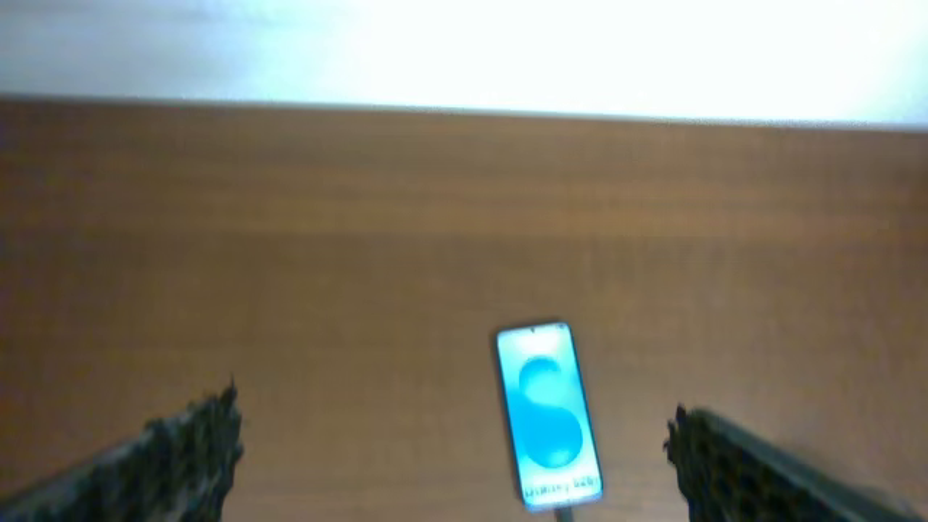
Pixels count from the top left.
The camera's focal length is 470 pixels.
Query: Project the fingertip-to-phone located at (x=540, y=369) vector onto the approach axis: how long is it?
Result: 29 cm
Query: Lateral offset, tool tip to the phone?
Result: 7 cm to the right
